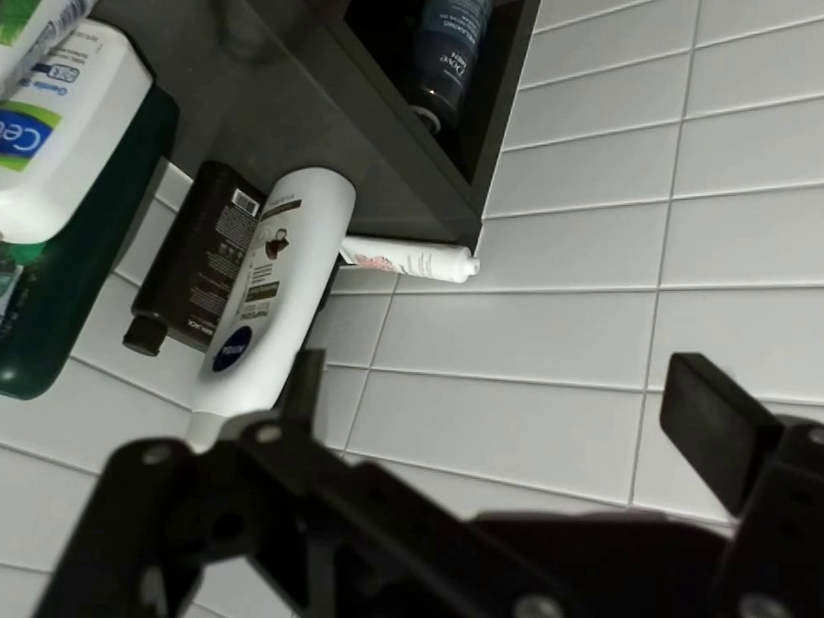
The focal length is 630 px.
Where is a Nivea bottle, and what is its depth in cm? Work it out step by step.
Location: (277, 283)
Opposite edges: (224, 423), (326, 168)
Span in pixels = √((326 − 224)² + (423 − 168)²) = 275 px
Physical span ≈ 19.6 cm
Depth = focal length × physical span ÷ span in pixels = 630 × 19.6 ÷ 275 = 44.9 cm
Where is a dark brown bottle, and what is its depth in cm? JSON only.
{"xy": [200, 250], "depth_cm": 48.7}
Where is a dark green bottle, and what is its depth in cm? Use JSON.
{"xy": [63, 293], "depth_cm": 38.1}
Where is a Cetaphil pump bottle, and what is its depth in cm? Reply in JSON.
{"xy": [84, 129], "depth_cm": 36.6}
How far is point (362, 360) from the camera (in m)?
0.572
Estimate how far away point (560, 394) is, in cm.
45.6
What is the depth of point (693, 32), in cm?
53.3
